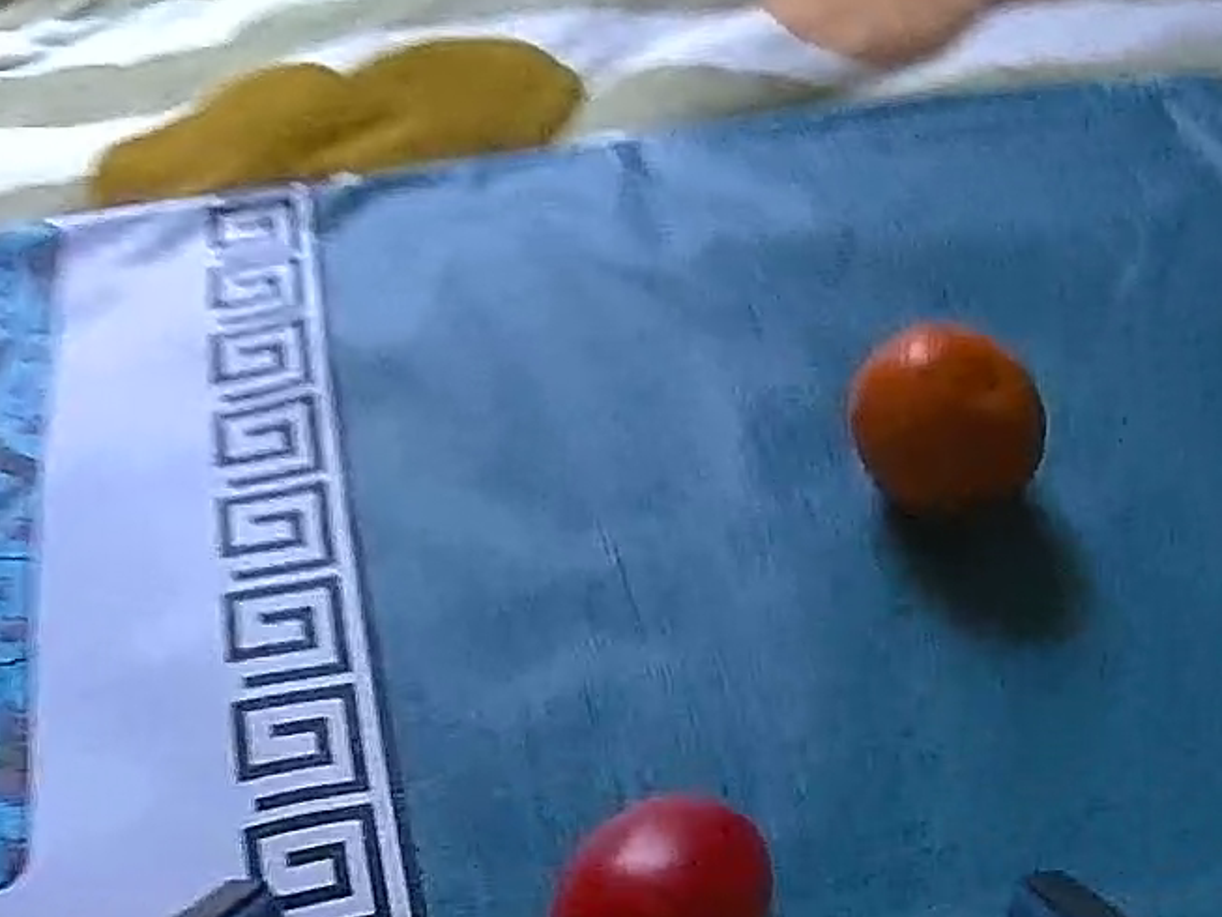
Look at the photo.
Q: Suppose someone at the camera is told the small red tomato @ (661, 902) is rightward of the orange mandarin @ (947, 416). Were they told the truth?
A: No
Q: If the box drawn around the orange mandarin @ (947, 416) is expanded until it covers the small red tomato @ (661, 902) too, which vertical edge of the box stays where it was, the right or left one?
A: Right
